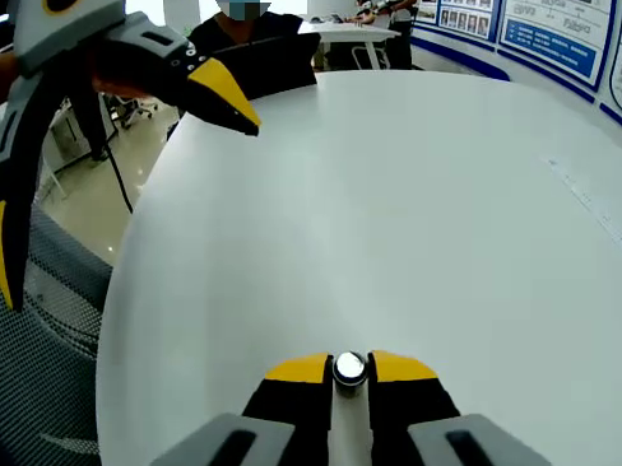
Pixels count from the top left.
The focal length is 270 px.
Pixel column 450, row 110 — depth?
15.9 in.
Report the depth value at pixel column 343, row 396.
5.4 in.
Which is farther from the spot the photo was taken from, pixel column 148, row 115 or pixel column 493, row 51?
Pixel column 148, row 115.
Give me the range from the camera to pixel column 335, row 28.
69.6 in.
